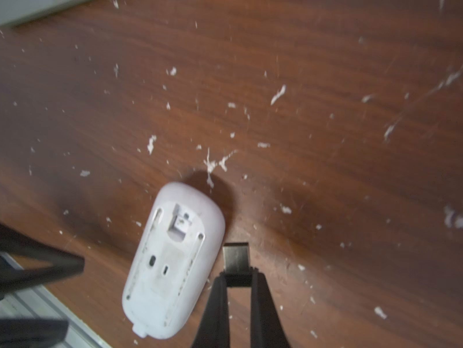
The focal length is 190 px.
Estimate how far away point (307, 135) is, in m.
0.123
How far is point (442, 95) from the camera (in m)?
0.101
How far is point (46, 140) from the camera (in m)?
0.208
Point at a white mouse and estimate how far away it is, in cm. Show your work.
Pixel: (180, 243)
Edges: (137, 250), (207, 278)
Apparent size = √((207 - 137)² + (278 - 250)²) = 75 px
Real size ≈ 5.3 cm
Distance = focal length × real size / apparent size = 190 × 5.3 / 75 = 13.4 cm
